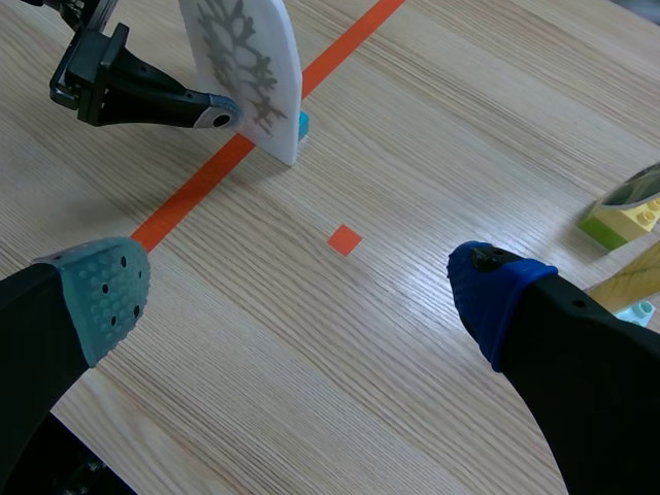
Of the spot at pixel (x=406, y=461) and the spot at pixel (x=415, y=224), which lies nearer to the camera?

spot at pixel (x=406, y=461)

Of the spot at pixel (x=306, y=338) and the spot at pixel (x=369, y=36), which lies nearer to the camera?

spot at pixel (x=306, y=338)

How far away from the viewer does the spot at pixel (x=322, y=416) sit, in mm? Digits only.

269

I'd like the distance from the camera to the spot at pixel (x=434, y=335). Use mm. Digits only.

296

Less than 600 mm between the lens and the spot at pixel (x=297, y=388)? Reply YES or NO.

YES

